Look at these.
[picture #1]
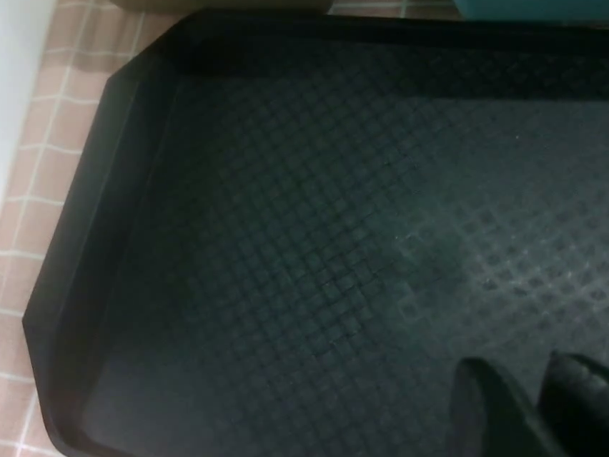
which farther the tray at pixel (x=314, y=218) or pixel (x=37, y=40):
pixel (x=37, y=40)
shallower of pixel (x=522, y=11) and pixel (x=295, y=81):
pixel (x=522, y=11)
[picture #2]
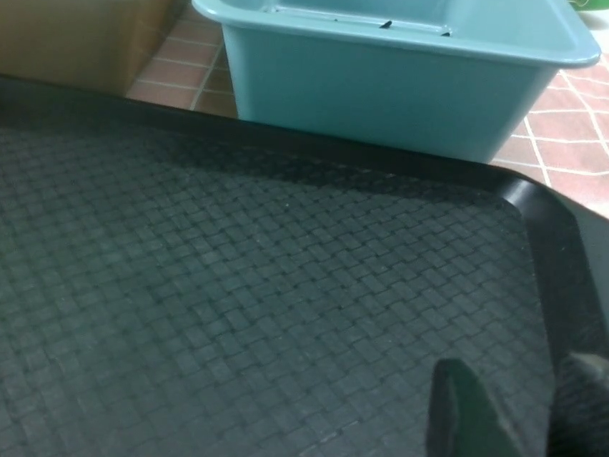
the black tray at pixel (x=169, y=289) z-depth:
32 centimetres
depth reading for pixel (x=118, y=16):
38 centimetres
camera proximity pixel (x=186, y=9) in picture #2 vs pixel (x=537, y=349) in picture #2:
pixel (x=537, y=349) in picture #2
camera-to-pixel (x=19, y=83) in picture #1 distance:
47 centimetres
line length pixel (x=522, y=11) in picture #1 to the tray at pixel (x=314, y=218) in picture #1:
17 centimetres
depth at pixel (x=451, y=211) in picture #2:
39 centimetres
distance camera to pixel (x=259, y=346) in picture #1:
39 centimetres
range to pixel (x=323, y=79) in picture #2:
39 centimetres
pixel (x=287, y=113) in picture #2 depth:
42 centimetres
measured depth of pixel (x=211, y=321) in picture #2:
30 centimetres
